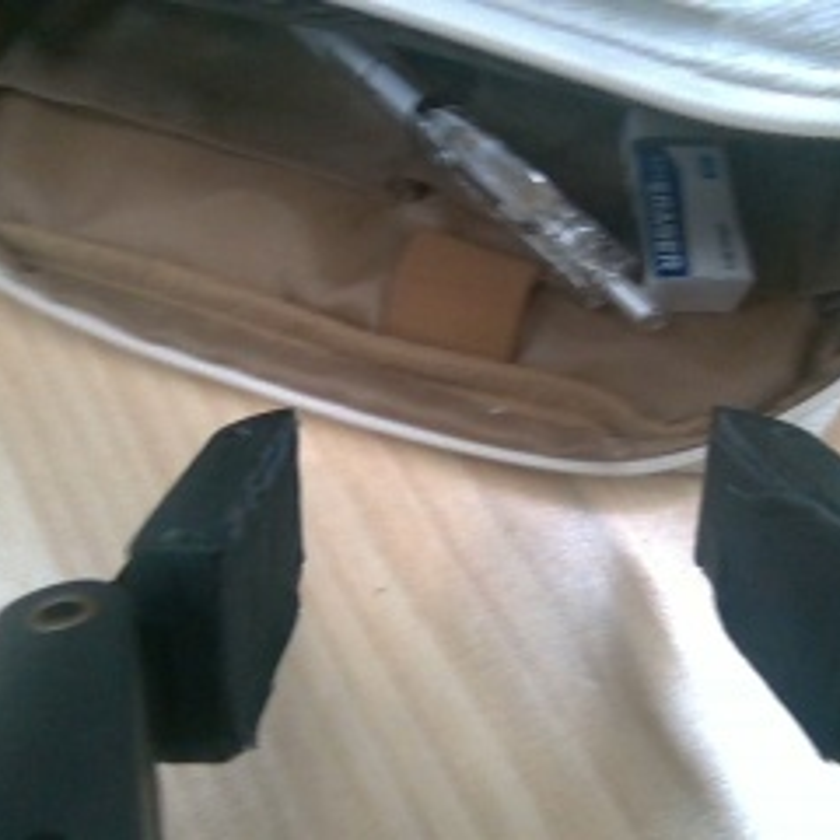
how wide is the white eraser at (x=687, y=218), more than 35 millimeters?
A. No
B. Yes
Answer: A
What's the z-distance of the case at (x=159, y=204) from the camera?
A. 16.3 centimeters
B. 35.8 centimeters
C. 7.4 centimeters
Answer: A
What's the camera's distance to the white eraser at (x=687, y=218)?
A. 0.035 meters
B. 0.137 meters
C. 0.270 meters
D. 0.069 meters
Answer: B
